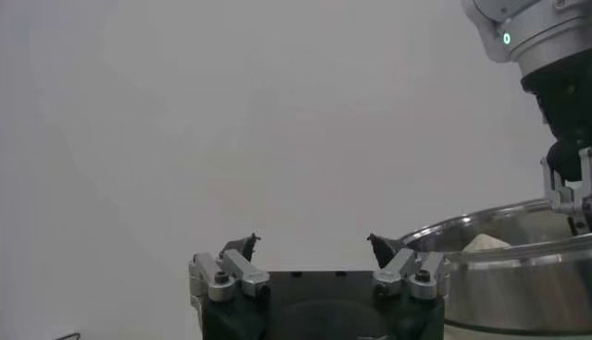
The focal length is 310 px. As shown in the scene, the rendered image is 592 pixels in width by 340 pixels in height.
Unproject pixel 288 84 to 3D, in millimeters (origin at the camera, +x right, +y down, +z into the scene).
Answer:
(-20, -183, 644)

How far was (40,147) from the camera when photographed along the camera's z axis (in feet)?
2.014

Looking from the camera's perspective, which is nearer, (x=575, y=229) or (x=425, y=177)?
(x=575, y=229)

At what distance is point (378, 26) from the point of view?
0.656 m

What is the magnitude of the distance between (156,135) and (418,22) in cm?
61.1

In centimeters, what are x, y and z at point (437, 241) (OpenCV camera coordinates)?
(21.7, 10.9, 47.1)

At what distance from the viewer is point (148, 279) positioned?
61.8cm

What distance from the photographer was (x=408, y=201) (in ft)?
2.139

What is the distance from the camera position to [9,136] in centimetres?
61.2

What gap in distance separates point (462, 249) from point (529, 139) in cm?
38.2

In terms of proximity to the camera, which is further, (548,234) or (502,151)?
(502,151)

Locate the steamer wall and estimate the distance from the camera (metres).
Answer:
[518, 276], 0.248 metres

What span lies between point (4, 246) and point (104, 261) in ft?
0.651

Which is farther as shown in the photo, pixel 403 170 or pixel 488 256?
pixel 403 170

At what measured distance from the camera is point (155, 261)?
24.43 inches

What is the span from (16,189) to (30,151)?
8.2cm

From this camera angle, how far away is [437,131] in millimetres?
661

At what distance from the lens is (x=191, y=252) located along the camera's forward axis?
62.6cm
